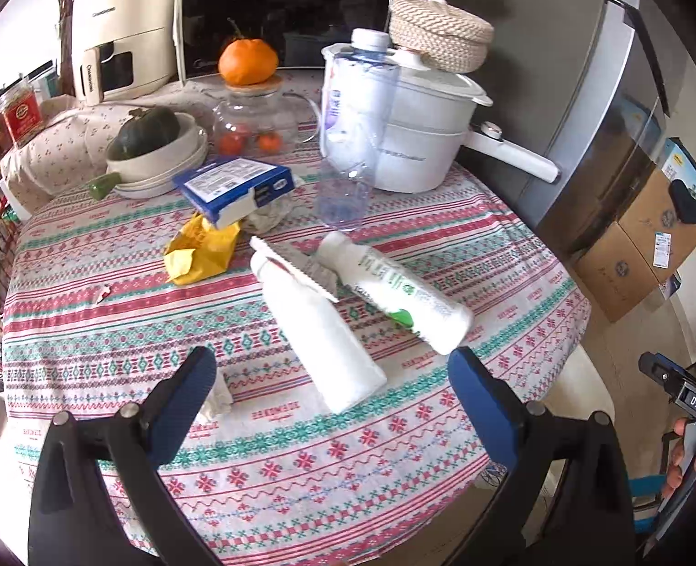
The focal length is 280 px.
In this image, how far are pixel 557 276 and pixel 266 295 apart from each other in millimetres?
422

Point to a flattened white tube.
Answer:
[321, 345]

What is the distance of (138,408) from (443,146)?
0.387 metres

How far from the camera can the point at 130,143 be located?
25.9cm

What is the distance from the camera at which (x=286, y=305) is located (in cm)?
22.7

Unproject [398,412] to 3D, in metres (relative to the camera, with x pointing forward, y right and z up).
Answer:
(0.228, 0.046, -0.115)

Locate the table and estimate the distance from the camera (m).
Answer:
(115, 331), 0.209 m

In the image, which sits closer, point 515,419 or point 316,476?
point 515,419

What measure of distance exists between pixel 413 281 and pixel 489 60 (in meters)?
0.585

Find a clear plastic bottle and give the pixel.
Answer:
[357, 134]

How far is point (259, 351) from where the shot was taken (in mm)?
238

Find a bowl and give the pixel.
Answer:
(161,155)

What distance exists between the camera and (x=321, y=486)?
0.181 m

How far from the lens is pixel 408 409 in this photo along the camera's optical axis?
23.1cm

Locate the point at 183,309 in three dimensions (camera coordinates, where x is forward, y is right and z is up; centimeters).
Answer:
(24.3, -16.2, -2.8)

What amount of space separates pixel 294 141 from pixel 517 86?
47.6cm

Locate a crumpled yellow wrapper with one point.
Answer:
(202, 256)

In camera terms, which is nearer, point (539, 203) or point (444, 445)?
point (444, 445)

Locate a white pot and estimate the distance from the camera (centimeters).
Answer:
[430,134], 29.6 centimeters

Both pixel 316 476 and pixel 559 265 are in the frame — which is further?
pixel 559 265

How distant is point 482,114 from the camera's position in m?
0.512

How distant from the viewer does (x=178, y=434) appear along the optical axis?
7.1 centimetres

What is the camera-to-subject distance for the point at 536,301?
32.5 cm
